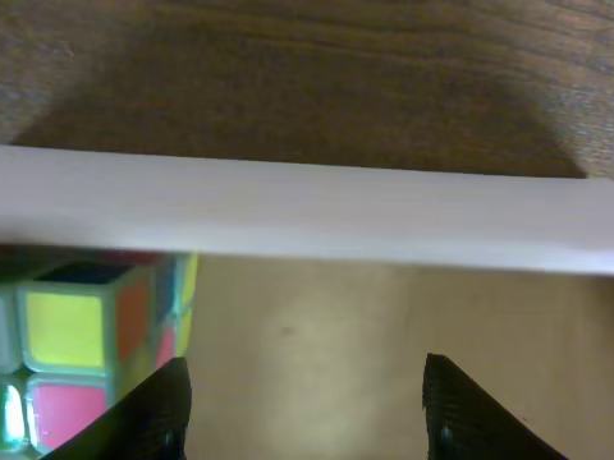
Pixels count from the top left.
The z-distance from the camera to point (557, 67) is 5 inches.
Of point (35, 387) and point (385, 266), the more distant from the viewpoint is point (385, 266).
Between point (299, 300) and point (92, 382), the one lying at greater depth is point (299, 300).
Point (205, 428) sits 6 inches from the camera.
Measured from the camera, point (204, 280) is 5 inches away.
The real-world distance between point (92, 382) and point (204, 280) is approximately 2 inches.
